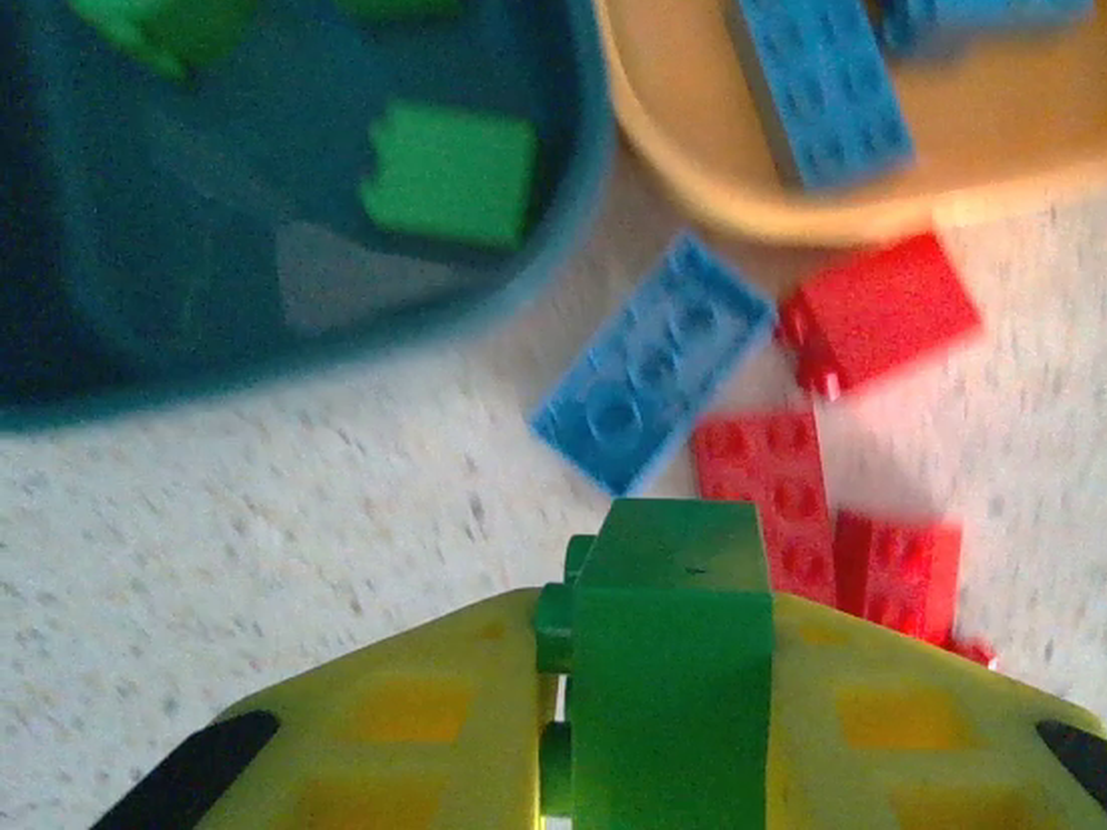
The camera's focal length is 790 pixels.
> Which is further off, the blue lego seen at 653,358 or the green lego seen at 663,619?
the blue lego
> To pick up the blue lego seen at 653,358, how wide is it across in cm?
3.3 cm
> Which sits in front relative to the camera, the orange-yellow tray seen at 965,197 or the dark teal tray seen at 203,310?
the orange-yellow tray
